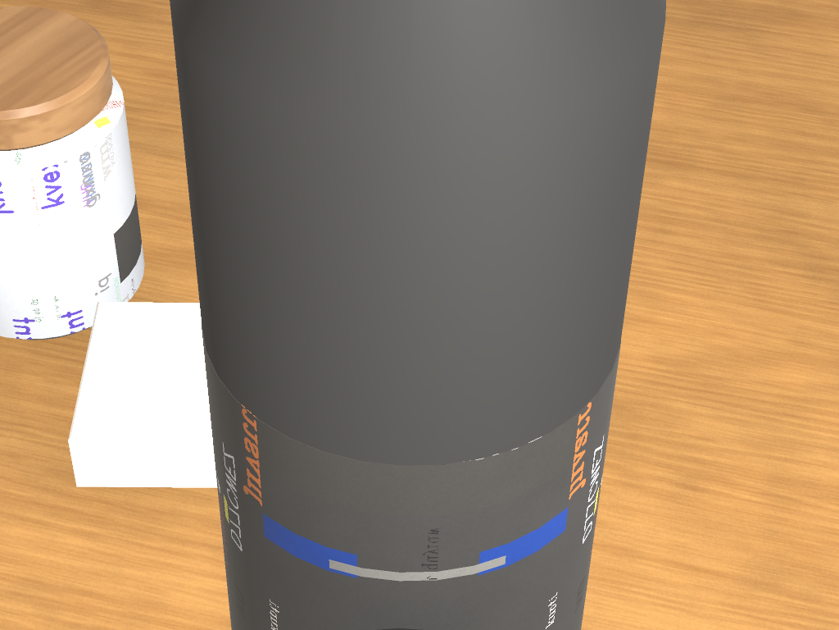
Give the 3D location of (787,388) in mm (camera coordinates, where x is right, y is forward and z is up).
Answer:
(125, 545, -25)

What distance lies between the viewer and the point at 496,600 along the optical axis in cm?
34.0

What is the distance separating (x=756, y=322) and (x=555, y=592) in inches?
9.41

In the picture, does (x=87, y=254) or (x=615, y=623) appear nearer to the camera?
(x=615, y=623)

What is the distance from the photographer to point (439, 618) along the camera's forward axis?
33.9 cm

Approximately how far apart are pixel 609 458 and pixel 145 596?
0.153 metres

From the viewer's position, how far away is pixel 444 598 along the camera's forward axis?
1.097 feet

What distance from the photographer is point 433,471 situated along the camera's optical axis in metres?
0.308

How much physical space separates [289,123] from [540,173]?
0.042 metres

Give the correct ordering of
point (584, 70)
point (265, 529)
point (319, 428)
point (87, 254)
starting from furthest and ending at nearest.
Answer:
1. point (87, 254)
2. point (265, 529)
3. point (319, 428)
4. point (584, 70)

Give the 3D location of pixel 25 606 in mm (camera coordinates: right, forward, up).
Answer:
(-115, 472, -85)

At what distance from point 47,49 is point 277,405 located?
25.0cm

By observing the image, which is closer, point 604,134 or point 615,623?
point 604,134

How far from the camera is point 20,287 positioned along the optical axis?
532 millimetres

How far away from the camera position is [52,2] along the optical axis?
718mm

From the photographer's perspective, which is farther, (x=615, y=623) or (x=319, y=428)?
(x=615, y=623)

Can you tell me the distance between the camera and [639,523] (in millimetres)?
499

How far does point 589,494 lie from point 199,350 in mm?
206

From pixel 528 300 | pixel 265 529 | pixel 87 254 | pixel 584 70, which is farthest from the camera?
pixel 87 254

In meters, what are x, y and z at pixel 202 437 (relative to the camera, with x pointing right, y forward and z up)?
(-0.066, 0.492, -0.037)

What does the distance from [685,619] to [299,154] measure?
0.258m

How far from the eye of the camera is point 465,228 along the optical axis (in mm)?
268

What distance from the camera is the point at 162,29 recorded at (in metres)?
0.703
